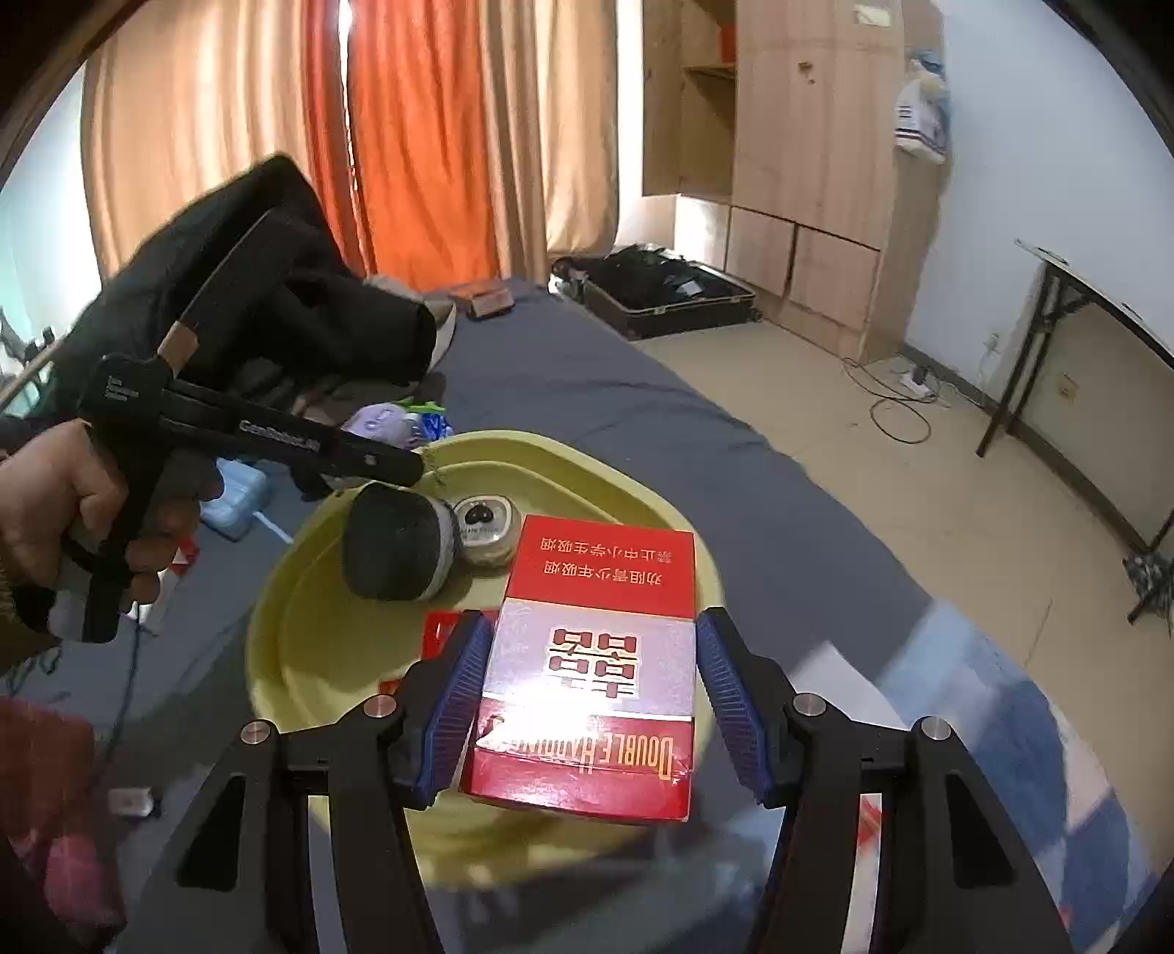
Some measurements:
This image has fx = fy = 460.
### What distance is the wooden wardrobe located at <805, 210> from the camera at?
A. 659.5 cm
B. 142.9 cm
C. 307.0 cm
B. 142.9 cm

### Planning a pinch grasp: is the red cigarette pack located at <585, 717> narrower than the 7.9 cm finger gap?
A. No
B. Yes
B. Yes

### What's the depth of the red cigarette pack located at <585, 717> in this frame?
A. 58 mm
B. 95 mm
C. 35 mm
B. 95 mm

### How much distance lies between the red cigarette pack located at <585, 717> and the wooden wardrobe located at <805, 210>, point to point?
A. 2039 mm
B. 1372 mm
A. 2039 mm

